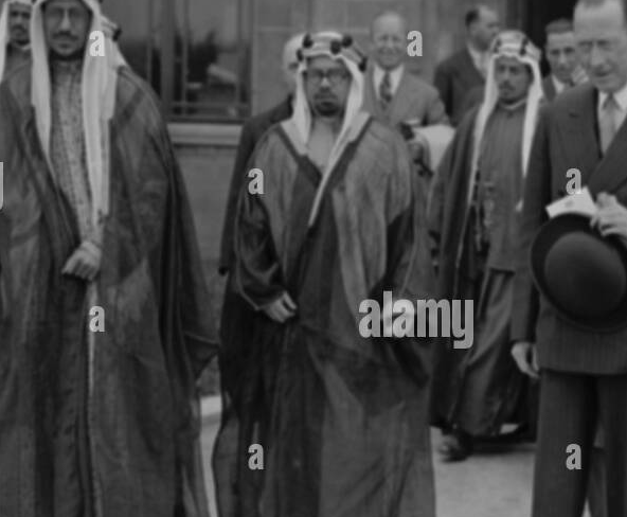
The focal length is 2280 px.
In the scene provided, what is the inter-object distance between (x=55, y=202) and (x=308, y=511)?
145 cm

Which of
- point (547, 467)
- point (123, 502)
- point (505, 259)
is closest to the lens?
point (547, 467)

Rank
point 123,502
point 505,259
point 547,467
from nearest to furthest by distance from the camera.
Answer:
point 547,467 → point 123,502 → point 505,259

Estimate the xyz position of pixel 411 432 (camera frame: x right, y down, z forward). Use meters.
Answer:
(0.36, 0.65, 8.46)

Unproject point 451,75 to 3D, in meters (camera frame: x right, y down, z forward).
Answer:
(0.90, -1.18, 14.83)

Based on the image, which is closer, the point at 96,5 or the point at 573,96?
the point at 573,96

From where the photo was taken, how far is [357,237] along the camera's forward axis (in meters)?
8.41

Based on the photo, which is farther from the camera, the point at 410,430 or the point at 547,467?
the point at 410,430

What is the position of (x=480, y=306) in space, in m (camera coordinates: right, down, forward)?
(0.81, 0.23, 11.15)

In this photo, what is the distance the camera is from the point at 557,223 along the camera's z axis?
668 centimetres

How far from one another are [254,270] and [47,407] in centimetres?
91

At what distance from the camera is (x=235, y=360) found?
861 centimetres

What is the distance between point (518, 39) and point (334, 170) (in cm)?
277

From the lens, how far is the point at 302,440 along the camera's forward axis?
8441 mm

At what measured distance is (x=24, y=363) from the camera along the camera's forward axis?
814cm

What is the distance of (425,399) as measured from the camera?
340 inches

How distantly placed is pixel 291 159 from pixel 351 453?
1.11 metres

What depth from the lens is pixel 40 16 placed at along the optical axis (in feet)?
26.9

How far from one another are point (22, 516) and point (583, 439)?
2.32m

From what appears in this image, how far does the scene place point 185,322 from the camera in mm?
8411

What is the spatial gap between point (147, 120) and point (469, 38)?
22.9ft

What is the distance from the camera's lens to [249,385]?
8.56 m

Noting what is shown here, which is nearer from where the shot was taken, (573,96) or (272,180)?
(573,96)
